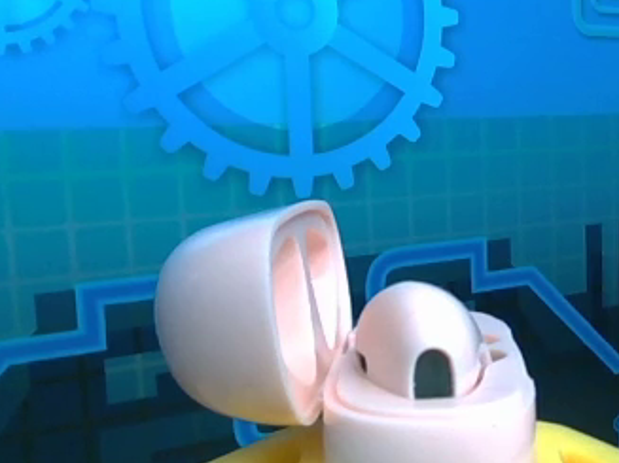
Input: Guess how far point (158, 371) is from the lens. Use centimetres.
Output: 56.7
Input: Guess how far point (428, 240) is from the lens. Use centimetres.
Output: 63.1
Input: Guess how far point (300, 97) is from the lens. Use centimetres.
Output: 58.1
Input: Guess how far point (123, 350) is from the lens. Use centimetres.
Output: 55.8
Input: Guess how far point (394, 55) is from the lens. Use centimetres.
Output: 60.2
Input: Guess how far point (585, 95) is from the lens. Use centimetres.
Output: 67.0
